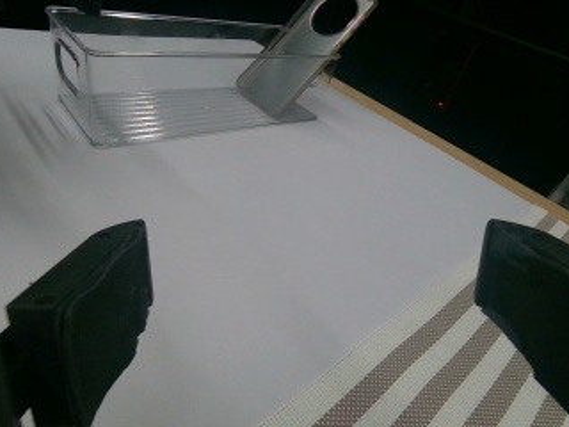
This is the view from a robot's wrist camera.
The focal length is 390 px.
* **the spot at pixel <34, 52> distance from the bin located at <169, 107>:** 16.5cm
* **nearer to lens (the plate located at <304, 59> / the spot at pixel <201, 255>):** the spot at pixel <201, 255>
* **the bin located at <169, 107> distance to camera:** 37.2cm
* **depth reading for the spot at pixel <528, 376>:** 22.0cm
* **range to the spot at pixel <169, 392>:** 16.4cm
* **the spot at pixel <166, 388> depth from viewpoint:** 16.5cm
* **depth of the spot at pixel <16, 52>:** 38.5cm
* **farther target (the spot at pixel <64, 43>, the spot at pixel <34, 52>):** the spot at pixel <34, 52>
